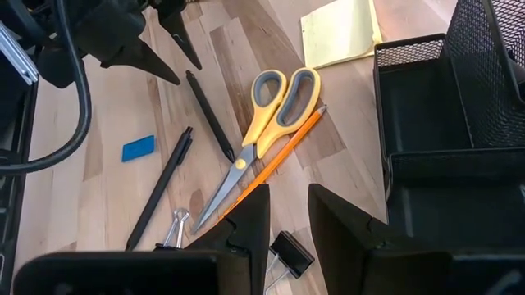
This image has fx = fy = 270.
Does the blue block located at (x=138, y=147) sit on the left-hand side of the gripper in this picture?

Yep.

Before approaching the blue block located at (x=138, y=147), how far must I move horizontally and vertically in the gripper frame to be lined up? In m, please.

To center the blue block located at (x=138, y=147) on the tool axis, the gripper moves 0.161 m to the left and 0.053 m down.

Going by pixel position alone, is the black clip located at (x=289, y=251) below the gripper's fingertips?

Yep.

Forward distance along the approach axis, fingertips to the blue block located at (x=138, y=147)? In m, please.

Still 0.193 m.

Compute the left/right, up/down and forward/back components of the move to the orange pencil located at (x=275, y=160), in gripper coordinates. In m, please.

It's 0.004 m to the left, 0.041 m down and 0.130 m forward.

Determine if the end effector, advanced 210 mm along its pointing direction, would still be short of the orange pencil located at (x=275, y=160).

Nope.

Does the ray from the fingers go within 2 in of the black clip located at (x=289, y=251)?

Nope.

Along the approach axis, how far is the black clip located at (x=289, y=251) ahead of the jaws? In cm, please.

7.1 cm from the fingertips.

